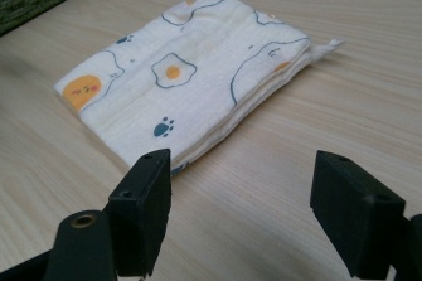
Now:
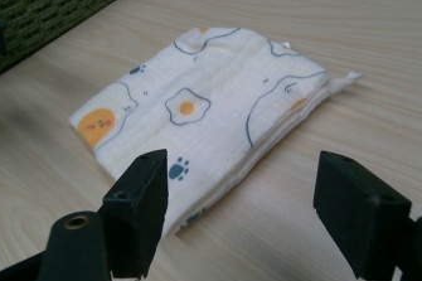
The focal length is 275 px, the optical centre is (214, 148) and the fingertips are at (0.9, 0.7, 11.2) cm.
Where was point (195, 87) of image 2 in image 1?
[182, 53]
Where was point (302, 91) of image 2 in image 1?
[286, 55]
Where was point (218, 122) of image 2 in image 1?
[203, 85]
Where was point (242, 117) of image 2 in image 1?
[227, 79]
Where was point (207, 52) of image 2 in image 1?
[194, 21]
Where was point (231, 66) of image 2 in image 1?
[217, 34]
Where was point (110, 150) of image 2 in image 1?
[95, 111]
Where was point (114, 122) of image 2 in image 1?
[99, 87]
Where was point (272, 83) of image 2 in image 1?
[256, 49]
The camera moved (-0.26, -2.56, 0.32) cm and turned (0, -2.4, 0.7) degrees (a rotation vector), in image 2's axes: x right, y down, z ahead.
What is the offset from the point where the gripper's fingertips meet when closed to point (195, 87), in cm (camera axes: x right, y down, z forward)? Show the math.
Same point in image 1: (182, 53)
Lens distortion: small
With the camera's turn undone = (182, 53) rotated by (0, 2.4, -0.7) degrees = (192, 54)
Shift in y = 54 − 87 = -33 px
Pixels from centre = 54 − 148 = -94 px
Depth = (focal length × move down − pixels from centre × move ahead) / shift = (275 × (-2.56) − (-94) × 0.32) / (-33) = (-704 − (-30.08)) / (-33) = -673.92 / (-33) = 20.4 cm
Right of the camera = (x − centre x) × depth / focal length = (195 − 214) × 20.4 / 275 = -1.4 cm
Down from the camera = (y − centre y) × depth / focal length = (87 − 148) × 20.4 / 275 = -4.5 cm
Offset = (right, down, depth) − fingertips = (-1.4, -4.5, 20.4) − (0.9, 0.7, 11.2) = (-2.3, -5.2, 9.2) cm
Is that point where the fingertips would close? no
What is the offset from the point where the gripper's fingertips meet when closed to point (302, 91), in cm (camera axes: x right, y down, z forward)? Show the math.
Same point in image 1: (286, 55)
Lens distortion: small
With the camera's turn undone = (286, 55) rotated by (0, 2.4, -0.7) degrees = (297, 53)
Shift in y = 53 − 91 = -38 px
Pixels from centre = 53 − 148 = -95 px
Depth = (focal length × move down − pixels from centre × move ahead) / shift = (275 × (-2.56) − (-95) × 0.32) / (-38) = (-704 − (-30.4)) / (-38) = -673.6 / (-38) = 17.7 cm
Right of the camera = (x − centre x) × depth / focal length = (302 − 214) × 17.7 / 275 = 5.7 cm
Down from the camera = (y − centre y) × depth / focal length = (91 − 148) × 17.7 / 275 = -3.7 cm
Offset = (right, down, depth) − fingertips = (5.7, -3.7, 17.7) − (0.9, 0.7, 11.2) = (4.8, -4.4, 6.5) cm
Is that point where the fingertips would close? no
